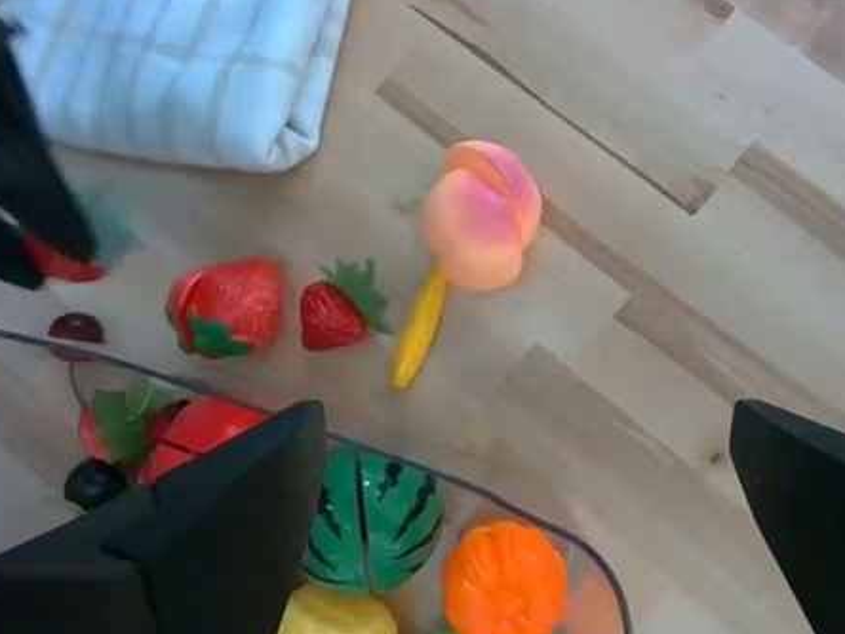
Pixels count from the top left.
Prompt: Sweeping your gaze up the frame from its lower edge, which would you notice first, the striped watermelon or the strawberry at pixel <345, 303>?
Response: the striped watermelon

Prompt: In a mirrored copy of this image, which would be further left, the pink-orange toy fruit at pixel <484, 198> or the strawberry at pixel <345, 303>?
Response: the pink-orange toy fruit

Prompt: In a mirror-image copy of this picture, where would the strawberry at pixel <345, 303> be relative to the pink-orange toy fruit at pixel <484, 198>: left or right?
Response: right

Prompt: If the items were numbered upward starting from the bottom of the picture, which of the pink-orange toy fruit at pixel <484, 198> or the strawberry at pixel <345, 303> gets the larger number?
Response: the pink-orange toy fruit

